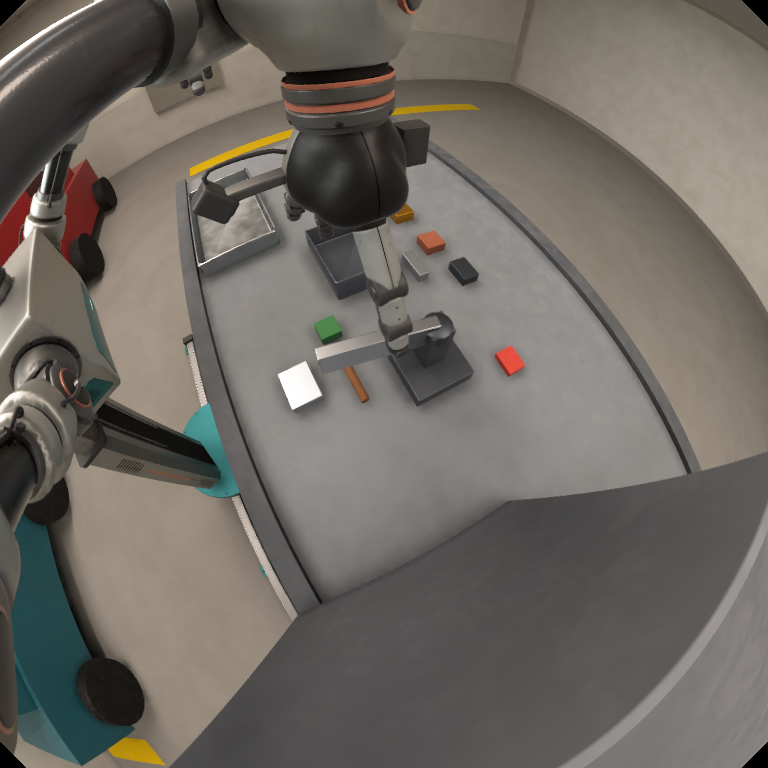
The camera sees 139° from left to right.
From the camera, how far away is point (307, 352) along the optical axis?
706 mm

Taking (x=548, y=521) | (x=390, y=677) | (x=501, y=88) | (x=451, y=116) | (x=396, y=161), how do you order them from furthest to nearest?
(x=501, y=88), (x=451, y=116), (x=548, y=521), (x=390, y=677), (x=396, y=161)

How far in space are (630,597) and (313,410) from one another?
24.42 inches

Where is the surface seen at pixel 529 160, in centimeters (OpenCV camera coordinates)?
(158.4, -243.4, 258.7)

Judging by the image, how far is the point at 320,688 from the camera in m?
0.179

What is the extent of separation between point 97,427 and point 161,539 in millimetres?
1129

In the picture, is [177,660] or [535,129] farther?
[535,129]

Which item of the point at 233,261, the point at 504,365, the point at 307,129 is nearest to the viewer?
the point at 307,129

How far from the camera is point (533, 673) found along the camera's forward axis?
0.107 meters

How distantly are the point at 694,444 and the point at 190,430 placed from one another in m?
3.137

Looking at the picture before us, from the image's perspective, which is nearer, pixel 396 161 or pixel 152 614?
pixel 396 161

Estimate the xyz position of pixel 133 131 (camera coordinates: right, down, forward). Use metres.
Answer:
(-3.507, -3.535, 2.384)

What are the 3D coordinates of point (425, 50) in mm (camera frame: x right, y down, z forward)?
(702, -5645, 3171)

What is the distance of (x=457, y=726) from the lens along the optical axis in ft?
0.296

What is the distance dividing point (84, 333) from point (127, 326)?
192.0 cm

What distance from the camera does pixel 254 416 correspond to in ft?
2.125

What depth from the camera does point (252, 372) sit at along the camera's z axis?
68.6 centimetres

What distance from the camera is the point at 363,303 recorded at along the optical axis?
758mm

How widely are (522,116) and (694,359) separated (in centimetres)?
412.6

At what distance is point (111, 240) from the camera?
210.0cm

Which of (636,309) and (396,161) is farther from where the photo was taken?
(636,309)

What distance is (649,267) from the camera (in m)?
2.079

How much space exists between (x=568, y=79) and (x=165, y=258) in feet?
23.995
